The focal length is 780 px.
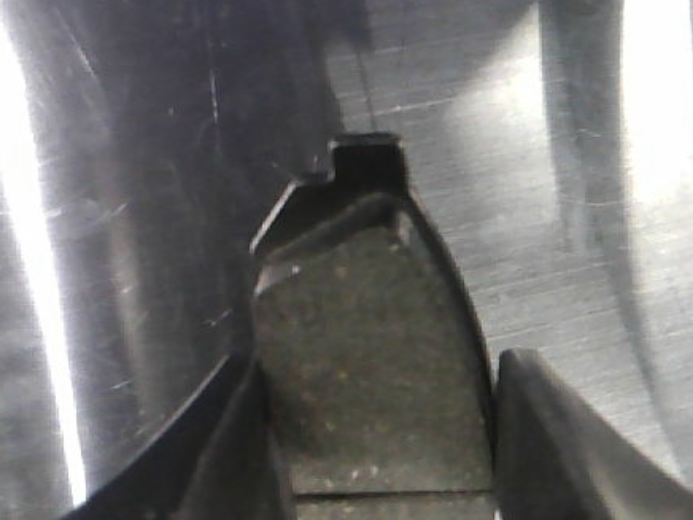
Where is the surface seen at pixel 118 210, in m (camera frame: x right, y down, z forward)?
(-0.049, -0.011, 0.173)

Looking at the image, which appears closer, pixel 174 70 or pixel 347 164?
pixel 347 164

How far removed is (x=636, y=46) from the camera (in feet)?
0.628

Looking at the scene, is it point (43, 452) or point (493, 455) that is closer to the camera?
point (493, 455)

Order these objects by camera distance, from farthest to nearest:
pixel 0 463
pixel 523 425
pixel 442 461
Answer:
pixel 0 463 > pixel 442 461 > pixel 523 425

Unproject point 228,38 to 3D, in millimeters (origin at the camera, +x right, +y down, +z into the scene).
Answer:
(-27, -51, 178)

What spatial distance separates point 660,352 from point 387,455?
95 mm

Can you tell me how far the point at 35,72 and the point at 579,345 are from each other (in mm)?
137

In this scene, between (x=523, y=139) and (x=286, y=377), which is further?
(x=523, y=139)

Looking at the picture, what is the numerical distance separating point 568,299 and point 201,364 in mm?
86

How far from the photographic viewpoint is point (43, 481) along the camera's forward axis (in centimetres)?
16.8

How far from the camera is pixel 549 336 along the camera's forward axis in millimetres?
183

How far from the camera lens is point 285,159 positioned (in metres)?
0.178

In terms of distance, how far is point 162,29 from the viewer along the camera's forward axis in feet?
0.578

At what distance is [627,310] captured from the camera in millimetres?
187

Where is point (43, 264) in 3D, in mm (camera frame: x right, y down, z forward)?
(-64, 1, 170)

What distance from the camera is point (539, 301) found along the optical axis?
184 mm

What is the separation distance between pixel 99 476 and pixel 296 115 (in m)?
0.088

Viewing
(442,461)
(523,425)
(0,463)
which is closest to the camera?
(523,425)

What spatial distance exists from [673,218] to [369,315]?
11.0 centimetres

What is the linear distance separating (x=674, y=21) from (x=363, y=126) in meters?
0.086

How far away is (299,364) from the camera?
117 millimetres

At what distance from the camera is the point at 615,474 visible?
0.272 feet
